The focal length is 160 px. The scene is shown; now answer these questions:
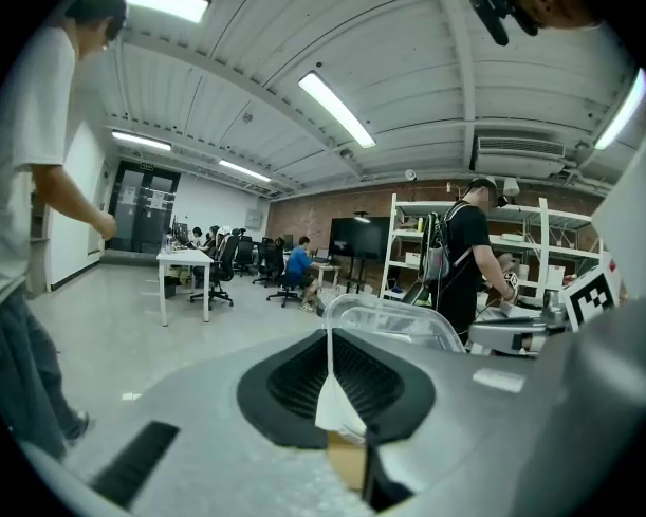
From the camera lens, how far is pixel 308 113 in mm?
1700

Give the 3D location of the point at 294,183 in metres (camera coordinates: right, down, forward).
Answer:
(-0.786, -2.057, 4.084)

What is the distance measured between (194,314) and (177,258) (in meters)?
0.774

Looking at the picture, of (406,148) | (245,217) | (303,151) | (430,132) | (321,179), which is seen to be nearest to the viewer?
(430,132)

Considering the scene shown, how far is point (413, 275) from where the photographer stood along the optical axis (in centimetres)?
237.4

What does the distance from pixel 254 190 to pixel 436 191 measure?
15.390ft

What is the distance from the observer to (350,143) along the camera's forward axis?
2173mm

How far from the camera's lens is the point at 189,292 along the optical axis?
222.2 cm

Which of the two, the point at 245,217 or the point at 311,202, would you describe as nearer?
the point at 311,202

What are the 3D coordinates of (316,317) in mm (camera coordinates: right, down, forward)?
(-96, 898, 2344)

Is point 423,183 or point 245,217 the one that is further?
point 245,217

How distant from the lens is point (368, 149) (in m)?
2.317

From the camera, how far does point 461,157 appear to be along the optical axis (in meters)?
1.786

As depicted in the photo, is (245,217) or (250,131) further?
(245,217)

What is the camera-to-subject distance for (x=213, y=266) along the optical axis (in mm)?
2011

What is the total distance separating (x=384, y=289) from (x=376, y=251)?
0.630m

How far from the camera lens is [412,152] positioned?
6.939 ft

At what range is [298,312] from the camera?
243.0 cm

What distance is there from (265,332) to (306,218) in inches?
120.86

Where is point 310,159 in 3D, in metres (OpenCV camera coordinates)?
(-0.243, -1.876, 2.705)

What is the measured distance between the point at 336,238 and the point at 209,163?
11.405 ft

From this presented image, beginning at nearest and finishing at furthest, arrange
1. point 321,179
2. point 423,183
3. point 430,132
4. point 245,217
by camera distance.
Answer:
1. point 430,132
2. point 423,183
3. point 321,179
4. point 245,217

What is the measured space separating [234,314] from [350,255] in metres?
2.012
